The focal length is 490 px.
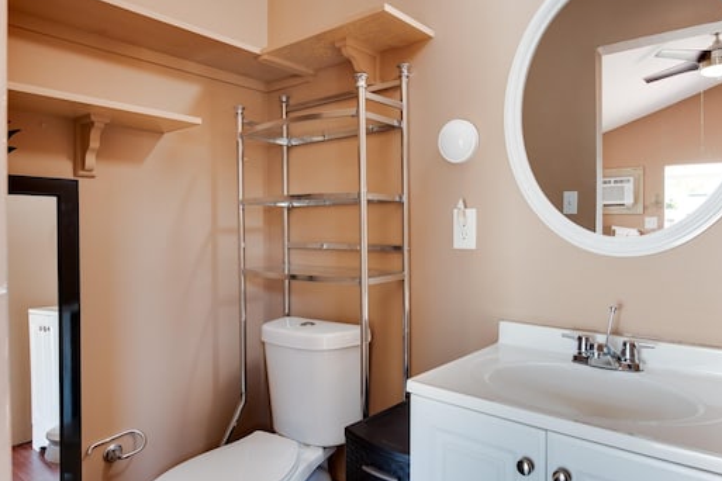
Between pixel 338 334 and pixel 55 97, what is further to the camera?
pixel 338 334

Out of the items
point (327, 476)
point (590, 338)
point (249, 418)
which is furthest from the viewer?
point (249, 418)

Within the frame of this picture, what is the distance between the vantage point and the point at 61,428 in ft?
5.42

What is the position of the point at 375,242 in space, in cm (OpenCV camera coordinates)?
(6, 1, 186)

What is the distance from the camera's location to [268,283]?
2297 millimetres

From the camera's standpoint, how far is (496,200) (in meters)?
1.51

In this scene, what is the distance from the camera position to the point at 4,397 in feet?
1.22

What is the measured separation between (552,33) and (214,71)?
1.37 meters

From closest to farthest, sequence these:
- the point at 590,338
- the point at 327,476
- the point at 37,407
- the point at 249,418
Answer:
1. the point at 590,338
2. the point at 37,407
3. the point at 327,476
4. the point at 249,418

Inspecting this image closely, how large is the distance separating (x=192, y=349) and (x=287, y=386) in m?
0.49

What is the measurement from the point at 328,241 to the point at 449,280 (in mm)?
614

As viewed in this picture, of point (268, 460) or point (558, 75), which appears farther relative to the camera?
point (268, 460)

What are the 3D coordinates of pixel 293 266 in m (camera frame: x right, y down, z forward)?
(-0.29, 0.11, 2.18)

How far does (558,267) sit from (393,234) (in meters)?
0.62

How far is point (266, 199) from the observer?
188 centimetres

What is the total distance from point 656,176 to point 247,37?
1712 millimetres

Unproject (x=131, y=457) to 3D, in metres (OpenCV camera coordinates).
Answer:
(-0.85, 0.81, 1.89)

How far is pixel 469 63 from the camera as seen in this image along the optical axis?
1560mm

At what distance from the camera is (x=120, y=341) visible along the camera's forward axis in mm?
1845

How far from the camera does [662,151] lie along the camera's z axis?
1.23 metres

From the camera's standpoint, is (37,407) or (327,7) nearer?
(37,407)

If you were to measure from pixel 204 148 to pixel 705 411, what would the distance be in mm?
1909

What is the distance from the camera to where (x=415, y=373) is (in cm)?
176
